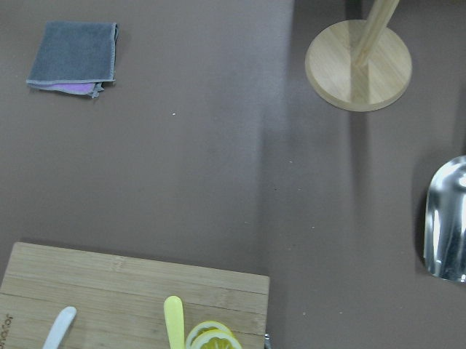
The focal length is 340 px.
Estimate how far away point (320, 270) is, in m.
0.411
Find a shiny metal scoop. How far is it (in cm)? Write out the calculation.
Location: (445, 207)
Endpoints: (444, 164), (444, 278)
Apparent size = 278 − 164 = 114 px
Actual size ≈ 13.4 cm
Depth = focal length × actual size / apparent size = 340 × 13.4 / 114 = 40.0 cm
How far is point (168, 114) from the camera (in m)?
0.490
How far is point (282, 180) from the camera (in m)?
0.449
